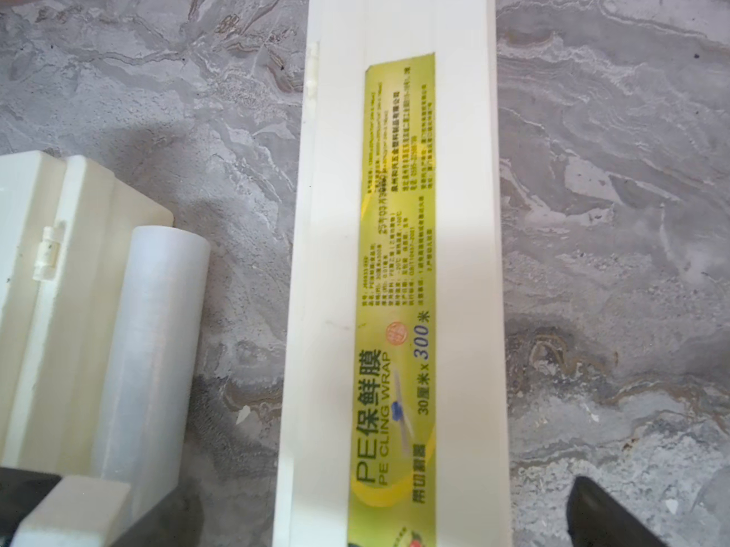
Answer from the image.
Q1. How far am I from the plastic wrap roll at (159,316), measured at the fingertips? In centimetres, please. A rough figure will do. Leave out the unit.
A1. 20

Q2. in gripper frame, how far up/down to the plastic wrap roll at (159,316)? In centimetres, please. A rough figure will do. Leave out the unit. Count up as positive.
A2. -3

